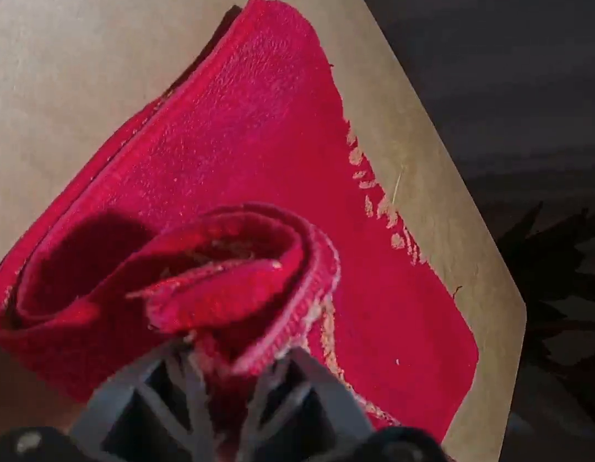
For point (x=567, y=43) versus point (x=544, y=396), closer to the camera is point (x=567, y=43).
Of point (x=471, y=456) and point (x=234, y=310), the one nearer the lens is point (x=234, y=310).
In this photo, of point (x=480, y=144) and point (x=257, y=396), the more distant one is point (x=480, y=144).
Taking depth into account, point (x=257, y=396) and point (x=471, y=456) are 0.470 meters apart.
